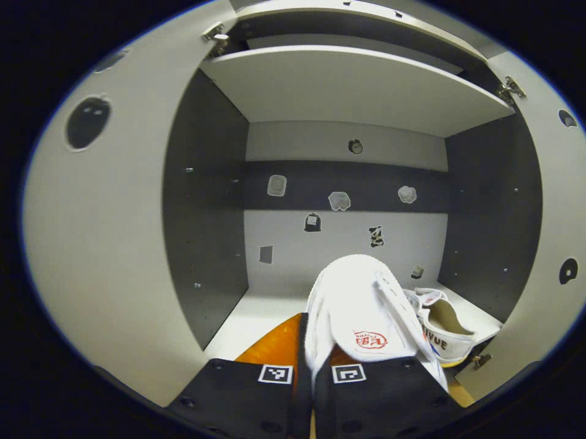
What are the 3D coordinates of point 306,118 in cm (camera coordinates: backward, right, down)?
(-37.8, 2.5, -25.3)

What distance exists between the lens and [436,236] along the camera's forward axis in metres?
0.400

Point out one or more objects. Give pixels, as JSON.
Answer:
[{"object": "white shoe", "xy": [359, 311]}]

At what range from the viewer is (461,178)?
0.323m

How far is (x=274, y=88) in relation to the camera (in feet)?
0.849

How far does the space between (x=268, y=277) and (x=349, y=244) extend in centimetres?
21.2

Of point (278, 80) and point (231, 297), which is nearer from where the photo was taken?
point (278, 80)

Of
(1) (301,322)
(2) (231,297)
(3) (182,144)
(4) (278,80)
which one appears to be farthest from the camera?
(2) (231,297)

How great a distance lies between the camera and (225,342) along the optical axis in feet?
0.749

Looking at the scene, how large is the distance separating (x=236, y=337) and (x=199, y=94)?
38.6 centimetres

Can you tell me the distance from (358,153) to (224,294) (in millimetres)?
414

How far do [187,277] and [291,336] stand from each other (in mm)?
152

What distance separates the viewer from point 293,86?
0.255 meters

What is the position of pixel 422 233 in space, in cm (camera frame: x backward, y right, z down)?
(-40.4, 31.6, 3.9)

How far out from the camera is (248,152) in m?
0.399

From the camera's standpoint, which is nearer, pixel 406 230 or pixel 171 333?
pixel 171 333

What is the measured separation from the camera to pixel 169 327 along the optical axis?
12.5 centimetres

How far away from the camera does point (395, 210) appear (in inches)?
15.79
